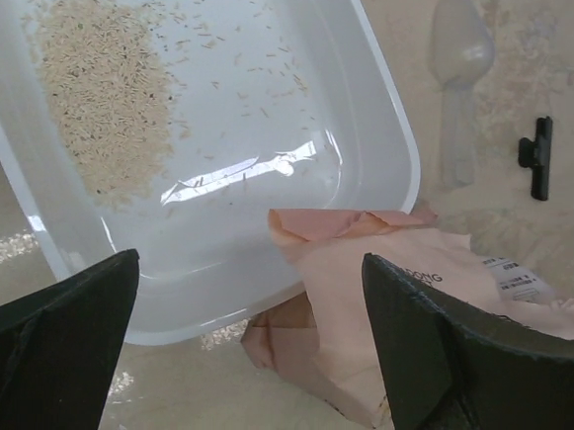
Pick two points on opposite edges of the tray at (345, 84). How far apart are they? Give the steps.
Real size ≈ 27.7 cm
Edges: (8, 174), (368, 23)
Apparent size = √((368 − 8)² + (174 − 23)²) = 390 px
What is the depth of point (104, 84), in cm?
31.8
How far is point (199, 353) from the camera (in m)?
0.319
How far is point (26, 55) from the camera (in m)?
0.304
